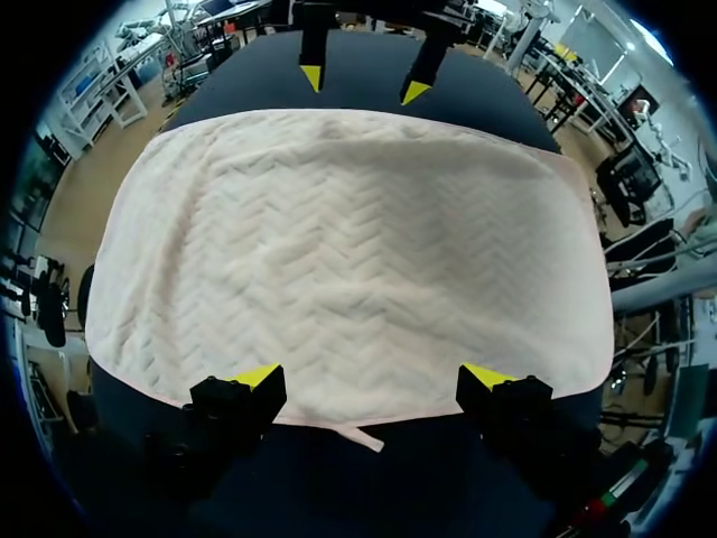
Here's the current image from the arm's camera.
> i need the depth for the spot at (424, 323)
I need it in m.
It's about 0.173 m away.
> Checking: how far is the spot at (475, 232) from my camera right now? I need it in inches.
7.9 in from the camera.
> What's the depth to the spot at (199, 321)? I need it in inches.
6.1 in or so.
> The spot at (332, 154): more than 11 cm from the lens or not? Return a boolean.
true
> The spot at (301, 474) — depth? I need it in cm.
Depth: 13.1 cm.
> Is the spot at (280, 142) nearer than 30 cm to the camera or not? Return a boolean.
true
